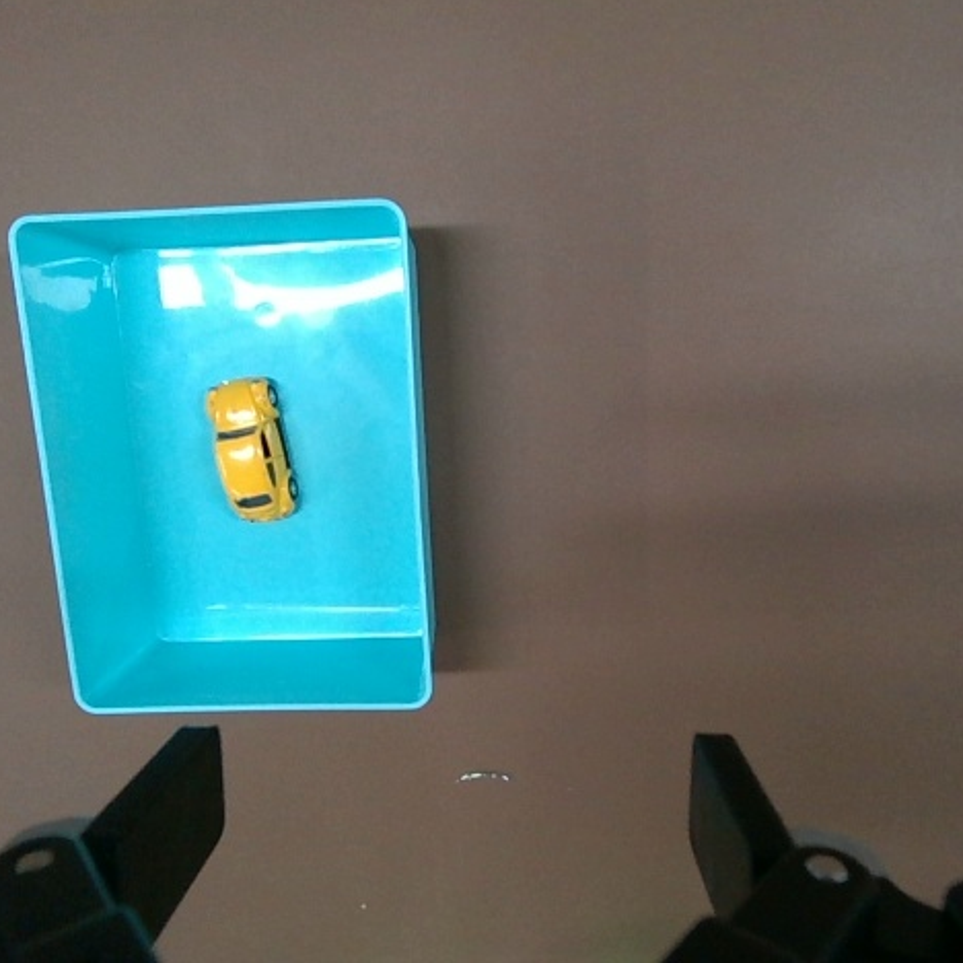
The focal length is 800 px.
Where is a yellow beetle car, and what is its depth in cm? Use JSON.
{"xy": [252, 449], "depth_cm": 56.6}
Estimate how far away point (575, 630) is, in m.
0.616
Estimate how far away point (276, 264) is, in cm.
57.4
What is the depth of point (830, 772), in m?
0.632
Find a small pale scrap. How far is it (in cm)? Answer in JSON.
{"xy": [486, 774], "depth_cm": 64.0}
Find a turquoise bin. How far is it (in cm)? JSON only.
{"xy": [85, 593], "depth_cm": 53.8}
